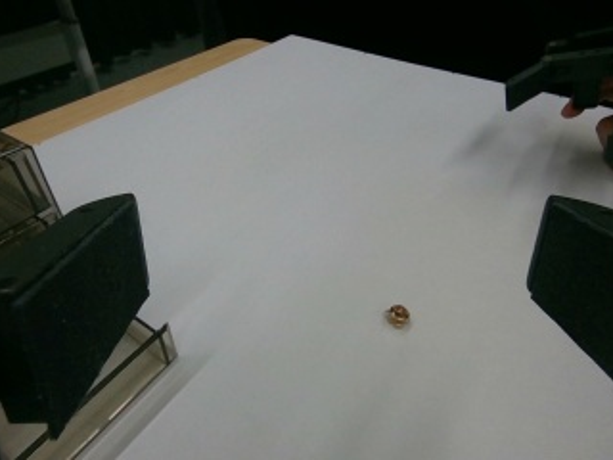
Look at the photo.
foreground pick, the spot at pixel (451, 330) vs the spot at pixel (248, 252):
The spot at pixel (451, 330)
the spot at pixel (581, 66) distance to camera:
314 mm
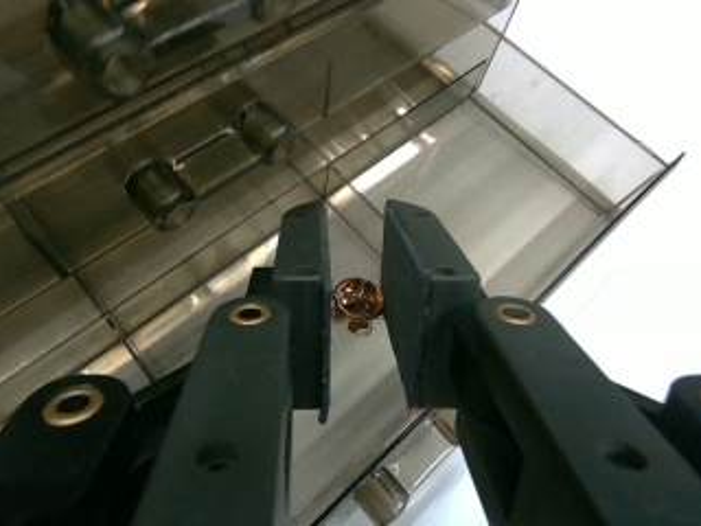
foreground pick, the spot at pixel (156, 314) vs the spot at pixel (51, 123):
The spot at pixel (51, 123)
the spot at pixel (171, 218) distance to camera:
90 mm
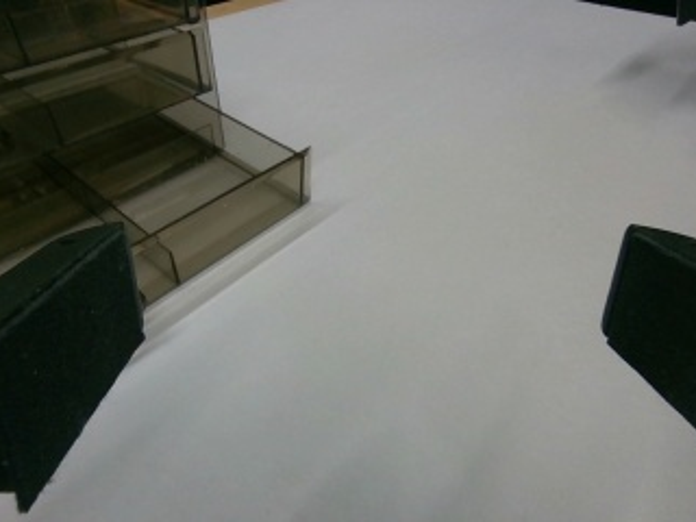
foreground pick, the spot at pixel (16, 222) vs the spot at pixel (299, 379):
The spot at pixel (299, 379)
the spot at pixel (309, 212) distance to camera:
237 mm
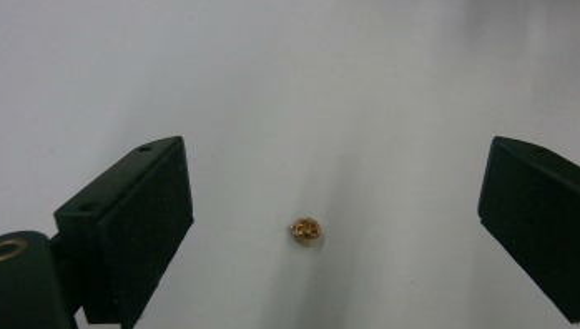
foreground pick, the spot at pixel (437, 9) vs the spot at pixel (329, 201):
The spot at pixel (329, 201)
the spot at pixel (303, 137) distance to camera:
187 mm
